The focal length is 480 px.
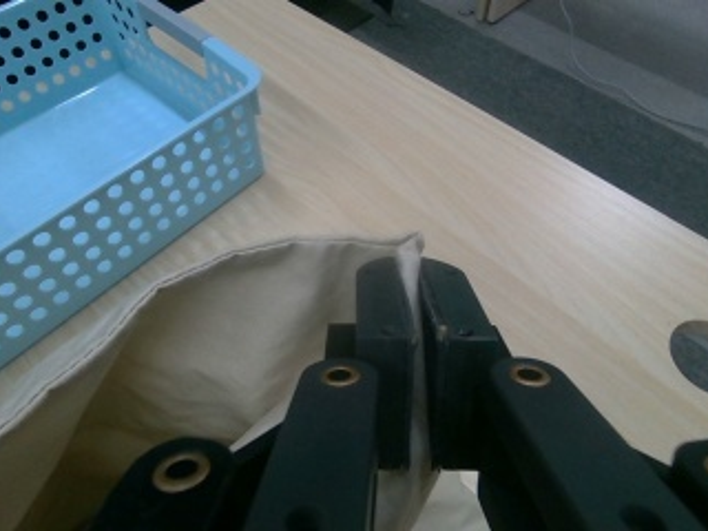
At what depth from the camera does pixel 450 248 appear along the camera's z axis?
0.335m

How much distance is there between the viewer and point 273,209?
1.162 ft

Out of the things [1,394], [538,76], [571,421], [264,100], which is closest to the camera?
[571,421]

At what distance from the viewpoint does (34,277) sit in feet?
0.878

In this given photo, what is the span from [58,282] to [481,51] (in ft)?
5.170

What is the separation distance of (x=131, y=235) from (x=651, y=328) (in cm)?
33.3

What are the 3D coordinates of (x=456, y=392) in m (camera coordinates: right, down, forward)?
(0.017, 0.020, 0.077)

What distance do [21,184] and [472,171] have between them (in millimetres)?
347

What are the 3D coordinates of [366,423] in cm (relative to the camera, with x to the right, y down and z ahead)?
(0.2, 2.0, 6.0)

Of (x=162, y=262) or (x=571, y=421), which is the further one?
(x=162, y=262)

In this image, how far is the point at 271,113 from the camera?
41.0 centimetres

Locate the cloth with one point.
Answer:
(226, 332)

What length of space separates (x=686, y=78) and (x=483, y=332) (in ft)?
6.080

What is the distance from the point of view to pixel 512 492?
0.066 meters

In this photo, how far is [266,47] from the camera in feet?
1.514

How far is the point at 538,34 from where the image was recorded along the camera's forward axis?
5.299 ft

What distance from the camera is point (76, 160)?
1.253 feet

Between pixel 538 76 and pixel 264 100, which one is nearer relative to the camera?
pixel 264 100
